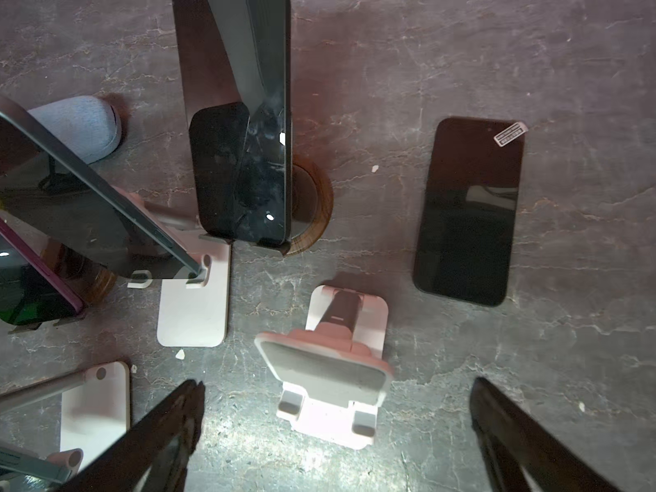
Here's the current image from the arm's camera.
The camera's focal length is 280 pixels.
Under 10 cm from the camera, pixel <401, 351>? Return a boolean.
False
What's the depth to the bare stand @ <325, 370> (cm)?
12.7 cm.
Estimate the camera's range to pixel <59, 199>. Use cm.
14.2 cm.
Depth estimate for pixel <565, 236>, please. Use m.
0.222 m.
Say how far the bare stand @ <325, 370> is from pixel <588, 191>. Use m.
0.255 m.
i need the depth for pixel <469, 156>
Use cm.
23.6 cm.
